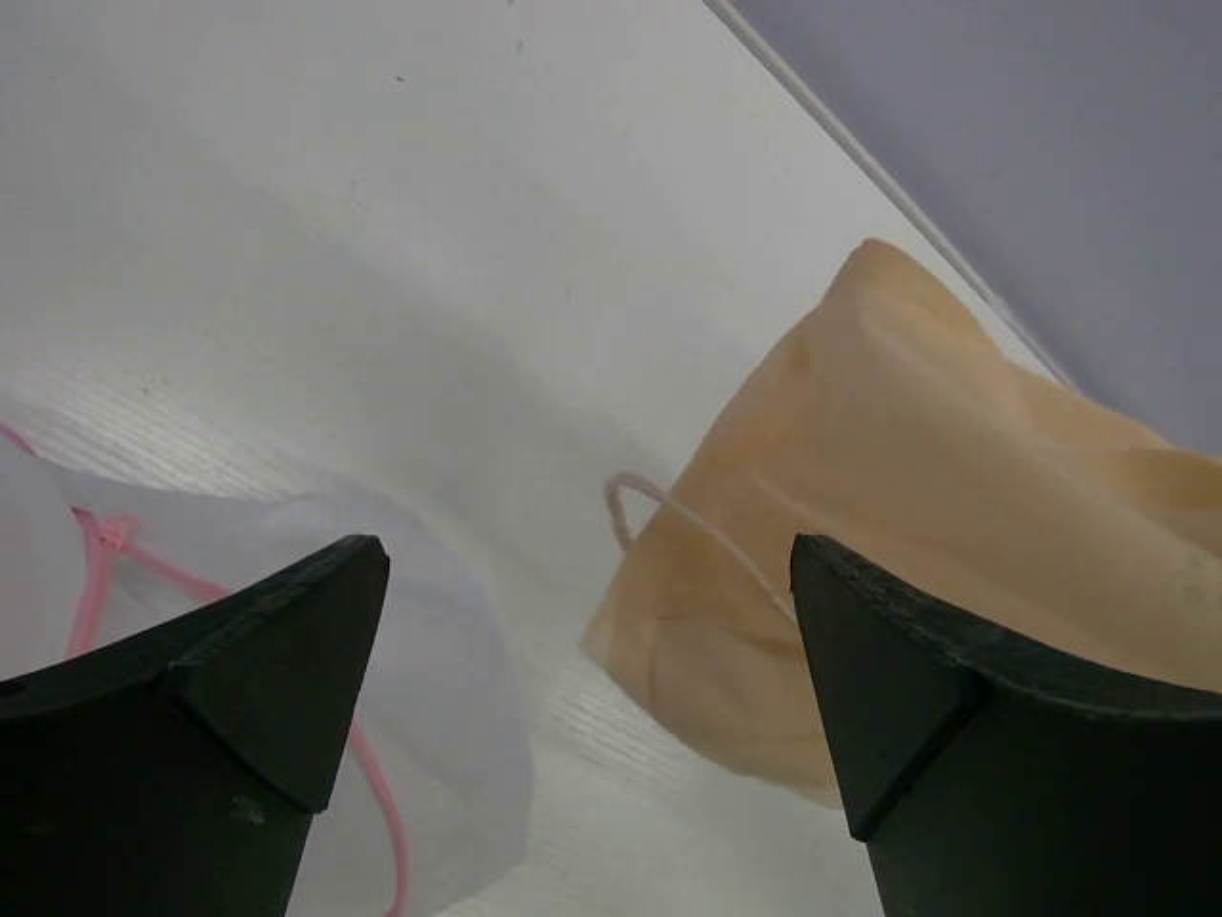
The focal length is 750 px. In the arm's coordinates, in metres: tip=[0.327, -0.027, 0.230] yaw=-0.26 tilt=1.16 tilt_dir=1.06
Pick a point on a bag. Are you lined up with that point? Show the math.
Bag: at (422, 826)
Where the gripper would land if lowered straight down: (365, 594)
Offset right in the image ≈ 0.031 m
Offset up in the image ≈ -0.102 m
Image right, in the arm's axes = (cos(yaw), sin(yaw)) = (cos(-0.26), sin(-0.26)) = (0.966, -0.257)
Image up, in the arm's axes = (-sin(yaw), cos(yaw)) = (0.257, 0.966)
Move = offset right * image right + offset up * image up = 0.031 * (0.966, -0.257) + (-0.102) * (0.257, 0.966) = (0.004, -0.106) m
New position = tip + move = (0.327, -0.027) + (0.004, -0.106) = (0.331, -0.133) m
Distance to move = sqrt(0.004^2 + (-0.106)^2) = 0.106 m
Lined up (within 0.02 m)? 0.106 >= 0.02, so no
